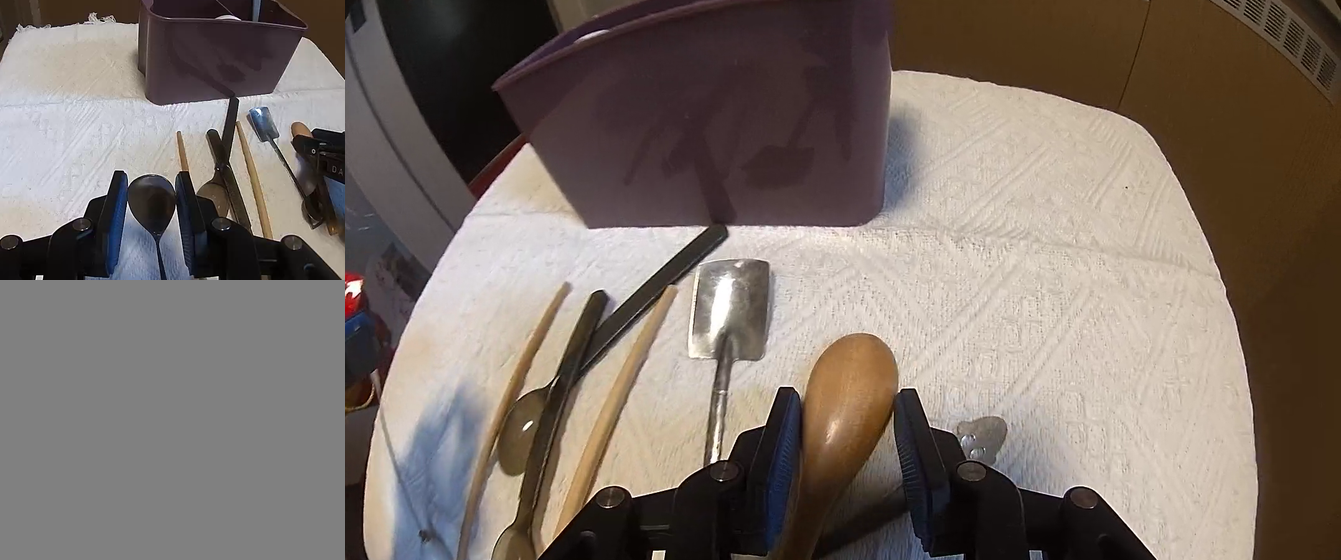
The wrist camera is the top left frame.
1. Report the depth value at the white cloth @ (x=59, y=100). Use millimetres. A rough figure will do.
246 mm
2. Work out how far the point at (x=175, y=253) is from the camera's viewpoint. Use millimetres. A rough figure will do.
178 mm
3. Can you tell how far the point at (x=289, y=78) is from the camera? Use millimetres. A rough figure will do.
338 mm
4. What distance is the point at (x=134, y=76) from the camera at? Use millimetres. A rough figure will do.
286 mm
